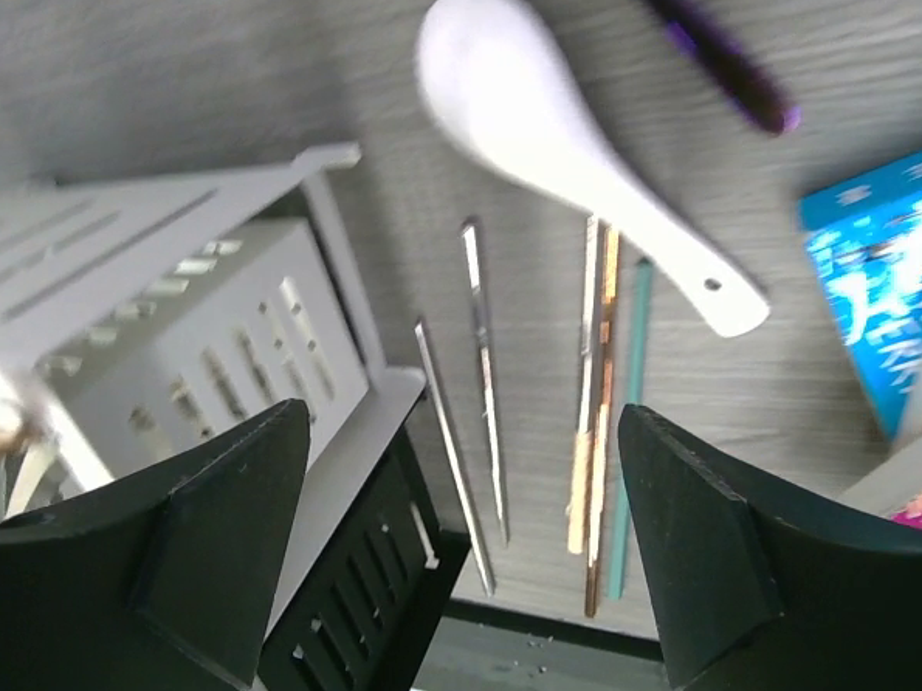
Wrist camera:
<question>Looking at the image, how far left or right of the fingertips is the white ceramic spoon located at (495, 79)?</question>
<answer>right 0.3 inches</answer>
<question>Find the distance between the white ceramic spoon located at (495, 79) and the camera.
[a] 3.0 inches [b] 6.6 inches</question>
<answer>b</answer>
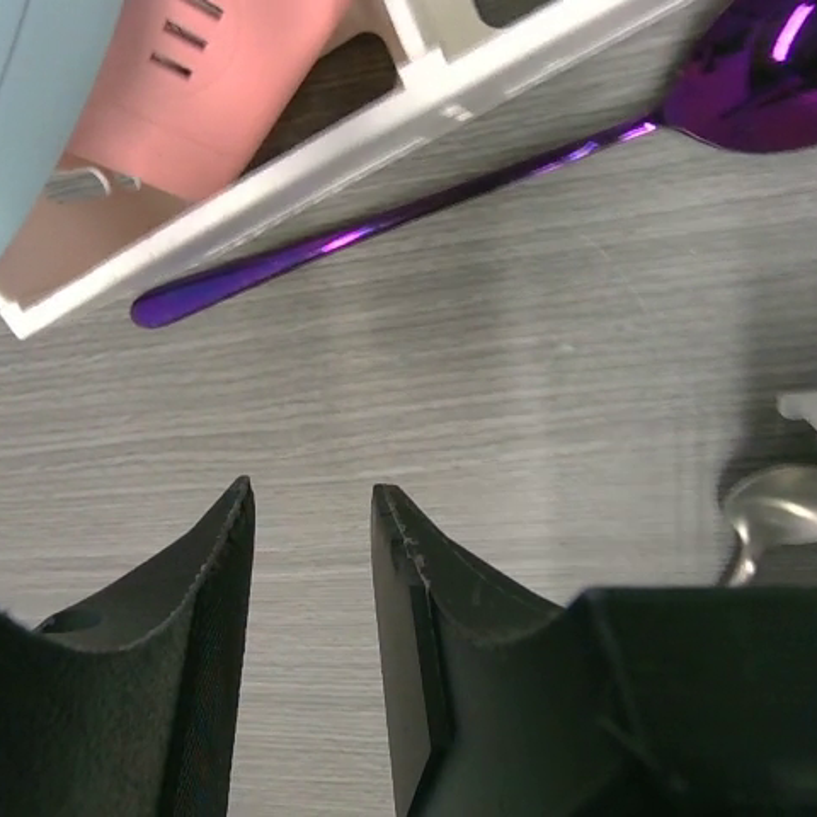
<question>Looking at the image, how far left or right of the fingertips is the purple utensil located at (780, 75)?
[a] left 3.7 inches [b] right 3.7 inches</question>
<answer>b</answer>
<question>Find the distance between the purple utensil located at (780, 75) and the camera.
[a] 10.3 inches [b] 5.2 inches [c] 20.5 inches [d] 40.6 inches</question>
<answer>b</answer>
